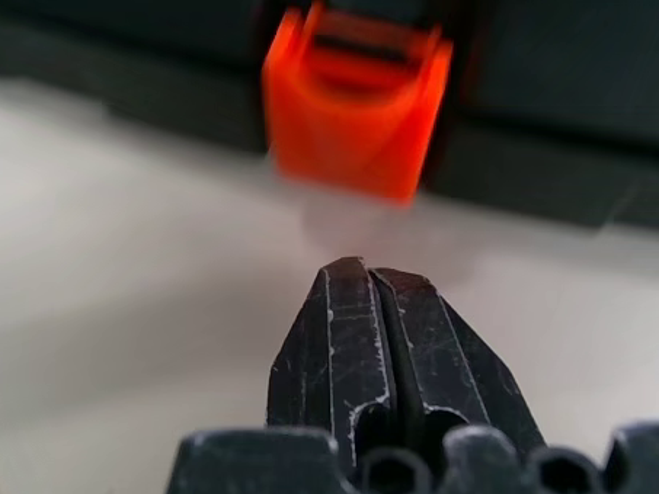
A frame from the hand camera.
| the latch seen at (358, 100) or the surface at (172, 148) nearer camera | The latch seen at (358, 100). |
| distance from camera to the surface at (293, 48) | 9.1 cm. |
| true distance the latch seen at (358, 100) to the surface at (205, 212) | 4.7 cm. |
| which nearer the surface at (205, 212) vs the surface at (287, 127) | The surface at (287, 127). |
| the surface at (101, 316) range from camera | 10.9 cm. |
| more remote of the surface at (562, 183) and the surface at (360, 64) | The surface at (562, 183). |
